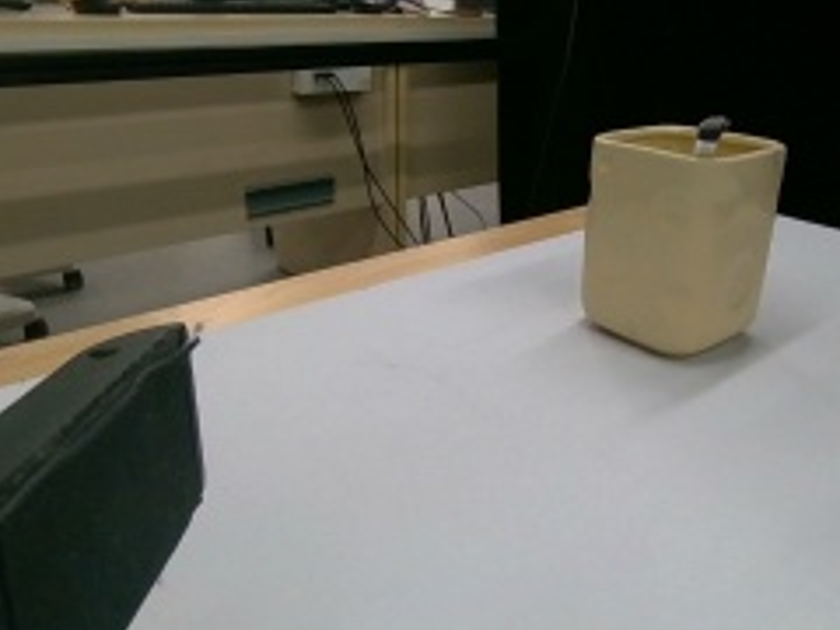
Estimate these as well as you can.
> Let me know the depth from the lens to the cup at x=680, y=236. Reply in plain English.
The depth of the cup at x=680, y=236 is 38 centimeters.
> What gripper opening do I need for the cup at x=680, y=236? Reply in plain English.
The width across the cup at x=680, y=236 works out to 10 centimeters.
